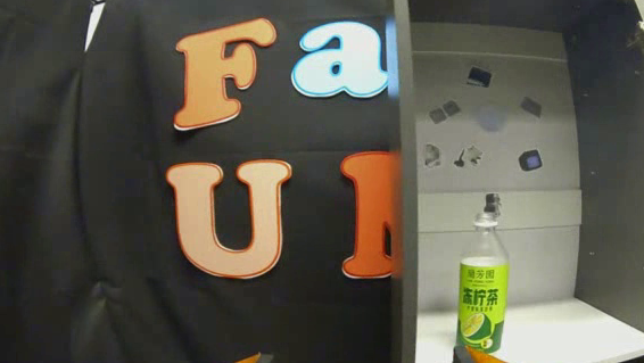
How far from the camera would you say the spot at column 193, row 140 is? about 0.854 m
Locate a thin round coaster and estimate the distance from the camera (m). thin round coaster not visible
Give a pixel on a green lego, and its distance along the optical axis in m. not visible
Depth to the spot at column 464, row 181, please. about 0.615 m
